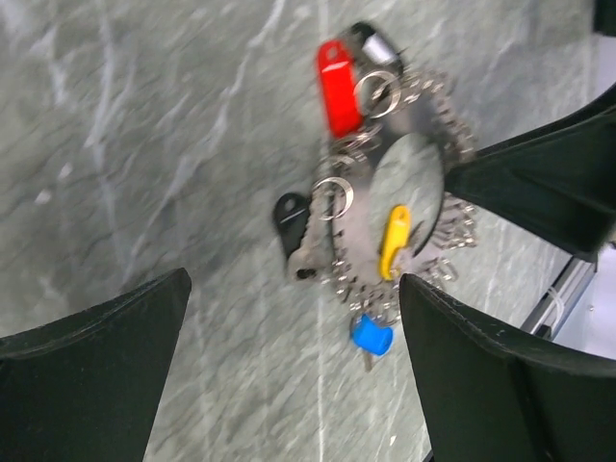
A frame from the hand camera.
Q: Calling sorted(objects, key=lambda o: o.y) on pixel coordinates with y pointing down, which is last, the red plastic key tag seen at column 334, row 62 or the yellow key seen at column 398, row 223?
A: The yellow key.
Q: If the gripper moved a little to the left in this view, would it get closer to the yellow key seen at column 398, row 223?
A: No.
